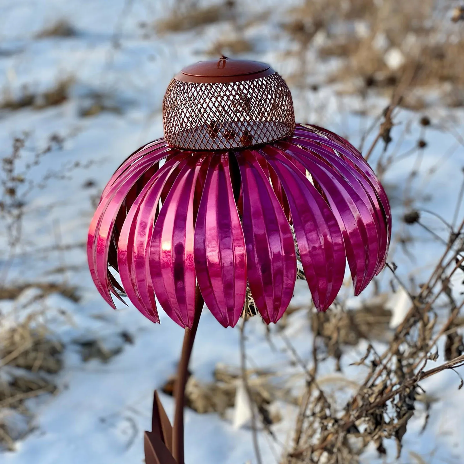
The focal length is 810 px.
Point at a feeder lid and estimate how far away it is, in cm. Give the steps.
Pixel: (224, 71)
Endpoints: (176, 75), (273, 69)
Apparent span = √((273 - 176)² + (75 - 69)²) = 97 px
Physical span ≈ 10.9 cm
Depth = focal length × physical span / apparent span = 810 × 10.9 / 97 = 91.0 cm
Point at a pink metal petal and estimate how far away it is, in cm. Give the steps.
Pixel: (266, 241)
Endpoints: (250, 152), (278, 319)
Apparent span = √((278 - 250)² + (319 - 152)²) = 169 px
Physical span ≈ 17.3 cm
Depth = focal length × physical span / apparent span = 810 × 17.3 / 169 = 82.9 cm
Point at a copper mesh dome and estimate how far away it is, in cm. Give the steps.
Pixel: (227, 105)
Endpoints: (163, 110), (292, 101)
Apparent span = √((292 - 163)² + (110 - 101)²) = 129 px
Physical span ≈ 14.3 cm
Depth = focal length × physical span / apparent span = 810 × 14.3 / 129 = 89.8 cm
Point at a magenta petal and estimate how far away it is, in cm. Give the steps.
Pixel: (221, 246)
Endpoints: (215, 154), (225, 326)
Apparent span = √((225 - 215)² + (326 - 154)²) = 172 px
Physical span ≈ 17.5 cm
Depth = focal length × physical span / apparent span = 810 × 17.5 / 172 = 82.4 cm
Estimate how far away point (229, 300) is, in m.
0.837
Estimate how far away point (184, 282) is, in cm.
84.0
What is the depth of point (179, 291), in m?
0.846
